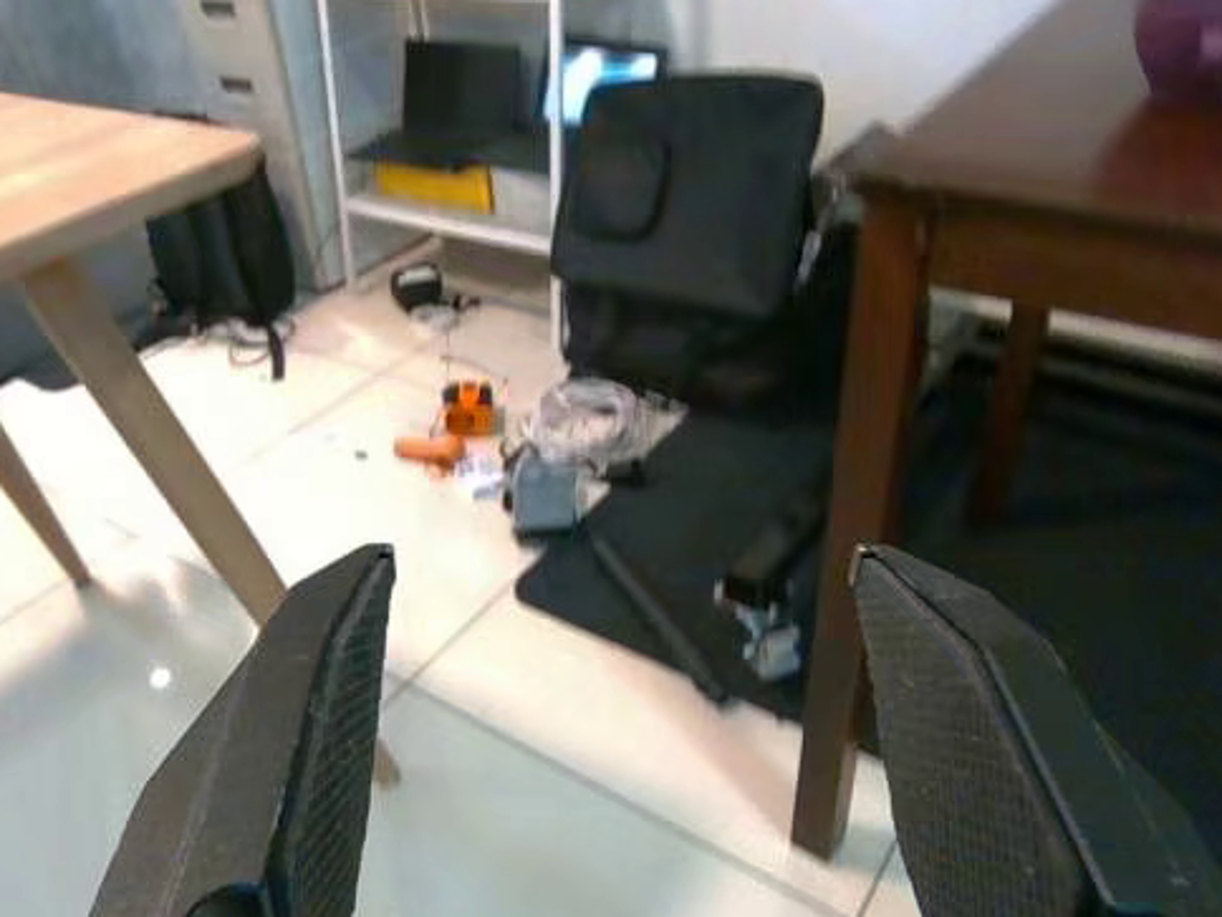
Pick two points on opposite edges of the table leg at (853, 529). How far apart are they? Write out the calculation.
Real size ≈ 4.5 cm
Edges: (830, 527), (892, 534)
Apparent size = √((892 - 830)² + (534 - 527)²) = 62 px
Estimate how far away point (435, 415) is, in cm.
163.0
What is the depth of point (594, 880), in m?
0.903
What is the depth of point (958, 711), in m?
0.084
